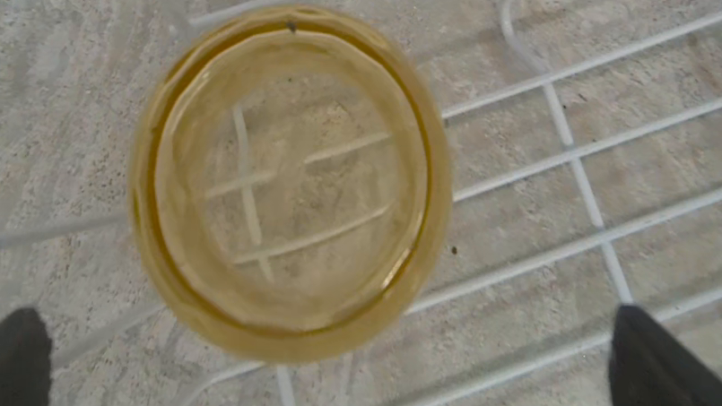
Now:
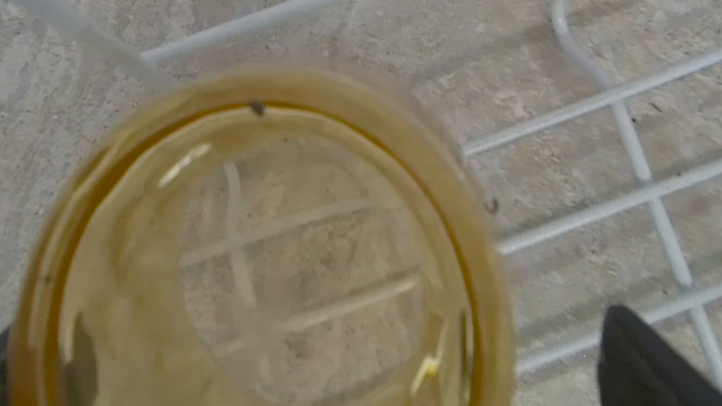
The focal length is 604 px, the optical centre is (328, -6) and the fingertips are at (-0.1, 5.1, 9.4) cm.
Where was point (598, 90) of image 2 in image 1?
[534, 75]
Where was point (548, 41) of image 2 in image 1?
[497, 41]
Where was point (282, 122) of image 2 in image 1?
[306, 44]
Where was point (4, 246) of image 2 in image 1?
[40, 199]
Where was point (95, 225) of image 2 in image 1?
[178, 106]
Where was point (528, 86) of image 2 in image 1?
[480, 77]
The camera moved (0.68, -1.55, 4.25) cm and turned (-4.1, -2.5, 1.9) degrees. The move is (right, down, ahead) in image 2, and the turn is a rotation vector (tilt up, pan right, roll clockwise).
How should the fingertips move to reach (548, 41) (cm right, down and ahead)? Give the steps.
In image 1: (497, 41)
Lens distortion: small
With the camera's turn undone = (497, 41) rotated by (4.1, 2.5, -1.9) degrees = (526, -8)
Parallax in y = -8 - 41 = -49 px
Pixels from centre = -8 - (-6) = -2 px
Depth = (focal length * move down - pixels from centre * move ahead) / parallax = (604 * (-1.55) - (-2) * 4.25) / (-49) = (-936.2 - (-8.5)) / (-49) = -927.7 / (-49) = 18.9 cm
Right of the camera = (x - centre x) * depth / focal length = (548 - 328) * 18.9 / 604 = 6.9 cm
Down from the camera = (y - centre y) * depth / focal length = (41 - (-6)) * 18.9 / 604 = 1.5 cm
From the fingertips = (right, down, depth) - fingertips = (6.9, 1.5, 18.9) - (-0.1, 5.1, 9.4) = (7.0, -3.6, 9.5) cm
Between the fingers? no
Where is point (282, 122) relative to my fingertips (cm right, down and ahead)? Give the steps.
In image 1: (306, 44)
Lens distortion: small
With the camera's turn undone = (306, 44) rotated by (4.1, 2.5, -1.9) degrees = (333, 1)
Parallax in y = 1 - 122 = -121 px
Pixels from centre = 1 - (-6) = 7 px
Depth = (focal length * move down - pixels from centre * move ahead) / parallax = (604 * (-1.55) - 7 * 4.25) / (-121) = (-936.2 - 29.75) / (-121) = -965.95 / (-121) = 8.0 cm
Right of the camera = (x - centre x) * depth / focal length = (282 - 328) * 8.0 / 604 = -0.6 cm
Down from the camera = (y - centre y) * depth / focal length = (122 - (-6)) * 8.0 / 604 = 1.7 cm
From the fingertips = (right, down, depth) - fingertips = (-0.6, 1.7, 8.0) - (-0.1, 5.1, 9.4) = (-0.5, -3.4, -1.4) cm
Between the fingers? no
